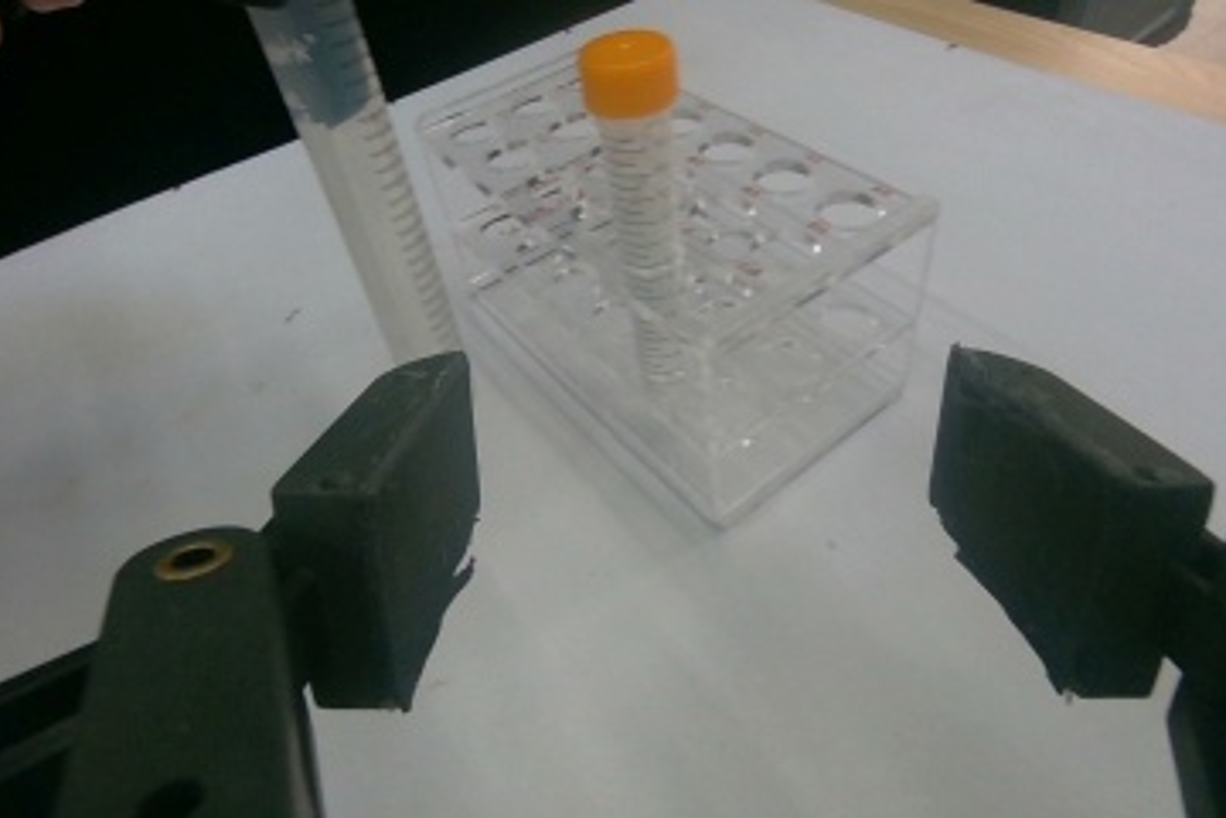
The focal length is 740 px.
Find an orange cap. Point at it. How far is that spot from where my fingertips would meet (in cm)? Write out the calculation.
Where the fingertips would meet: at (711, 452), depth ~ 11.2 cm
Orange cap: at (624, 59), depth ~ 14.9 cm
Ahead = object depth - fingertip depth = 14.9 - 11.2 = 3.7 cm
Right of the fingertips ~ -1.5 cm
Down from the fingertips ~ -7.7 cm
Distance = sqrt(ahead**2 + right**2 + down**2) = sqrt(3.7**2 + (-1.5)**2 + (-7.7)**2) = 8.7 cm
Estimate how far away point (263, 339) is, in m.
0.294
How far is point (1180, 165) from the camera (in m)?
0.307
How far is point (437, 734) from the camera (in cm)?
18.4
